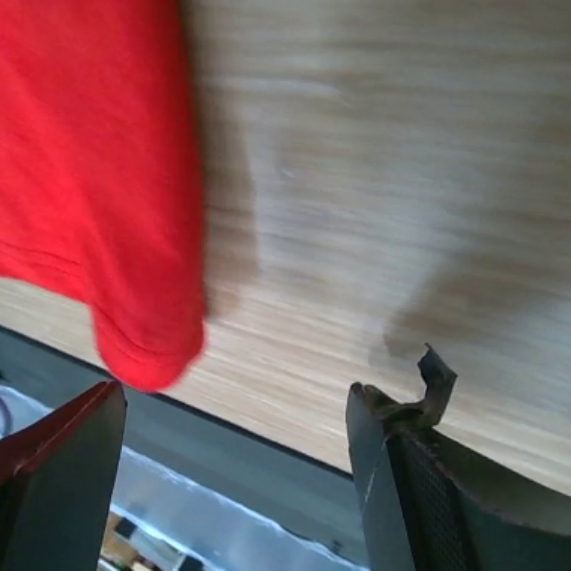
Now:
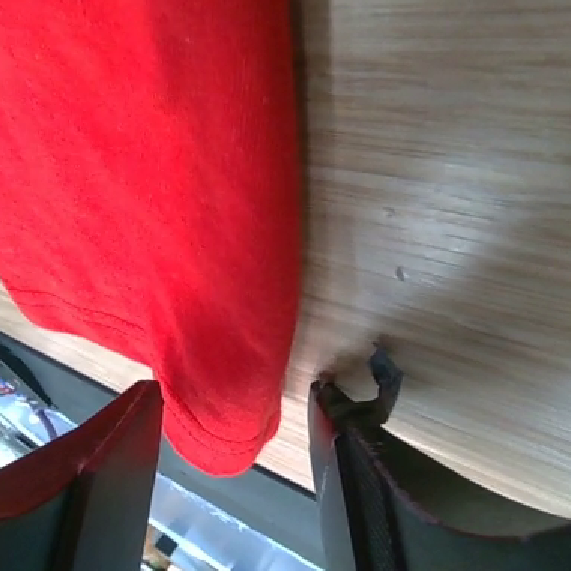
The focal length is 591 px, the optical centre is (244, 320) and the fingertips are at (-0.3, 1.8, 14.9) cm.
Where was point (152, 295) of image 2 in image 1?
[81, 222]
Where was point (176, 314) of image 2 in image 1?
[102, 235]
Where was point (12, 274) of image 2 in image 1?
out of view
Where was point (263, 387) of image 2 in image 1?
[180, 293]
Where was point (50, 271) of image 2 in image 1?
out of view
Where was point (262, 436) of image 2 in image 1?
[186, 349]
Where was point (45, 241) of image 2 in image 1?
out of view
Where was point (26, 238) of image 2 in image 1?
out of view
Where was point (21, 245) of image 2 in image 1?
out of view
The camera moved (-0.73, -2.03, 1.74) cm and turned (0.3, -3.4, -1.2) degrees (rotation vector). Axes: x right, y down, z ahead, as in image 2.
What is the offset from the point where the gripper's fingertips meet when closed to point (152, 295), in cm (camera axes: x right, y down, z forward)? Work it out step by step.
Match in image 1: (81, 222)
Lens distortion: small
Corrected for the turn = (81, 222) rotated by (-0.3, 3.4, 1.2) degrees = (120, 224)
Shift in y = 224 - 295 = -71 px
Pixels from centre = 224 - 320 = -96 px
Depth = (focal length * move down - pixels from centre * move ahead) / shift = (591 * (-2.03) - (-96) * 1.74) / (-71) = (-1199.73 - (-167.04)) / (-71) = -1032.69 / (-71) = 14.5 cm
Right of the camera = (x - centre x) * depth / focal length = (152 - 244) * 14.5 / 591 = -2.3 cm
Down from the camera = (y - centre y) * depth / focal length = (295 - 320) * 14.5 / 591 = -0.6 cm
From the fingertips = (right, down, depth) - fingertips = (-2.3, -0.6, 14.5) - (-0.3, 1.8, 14.9) = (-2.0, -2.4, -0.4) cm
Between the fingers? no
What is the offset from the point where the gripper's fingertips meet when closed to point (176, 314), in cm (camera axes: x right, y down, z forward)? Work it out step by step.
Match in image 1: (102, 235)
Lens distortion: small
Corrected for the turn = (102, 235) rotated by (-0.3, 3.4, 1.2) degrees = (140, 237)
Shift in y = 237 - 314 = -77 px
Pixels from centre = 237 - 320 = -83 px
Depth = (focal length * move down - pixels from centre * move ahead) / shift = (591 * (-2.03) - (-83) * 1.74) / (-77) = (-1199.73 - (-144.42)) / (-77) = -1055.31 / (-77) = 13.7 cm
Right of the camera = (x - centre x) * depth / focal length = (176 - 244) * 13.7 / 591 = -1.6 cm
Down from the camera = (y - centre y) * depth / focal length = (314 - 320) * 13.7 / 591 = -0.1 cm
From the fingertips = (right, down, depth) - fingertips = (-1.6, -0.1, 13.7) - (-0.3, 1.8, 14.9) = (-1.3, -1.9, -1.2) cm
Between the fingers? no
